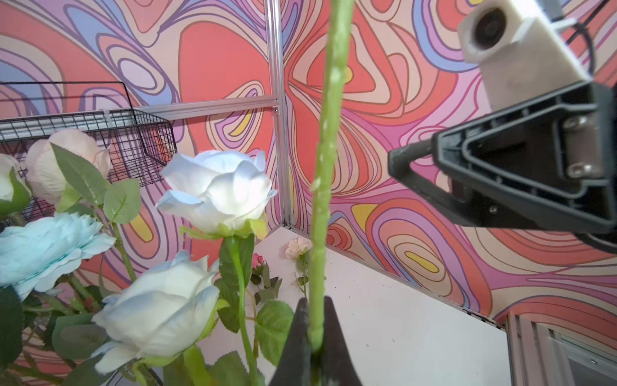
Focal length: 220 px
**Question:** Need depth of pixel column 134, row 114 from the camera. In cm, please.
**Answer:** 42 cm from the camera.

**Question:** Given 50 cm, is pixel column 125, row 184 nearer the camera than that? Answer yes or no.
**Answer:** yes

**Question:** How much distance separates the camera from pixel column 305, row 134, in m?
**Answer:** 0.73 m or so.

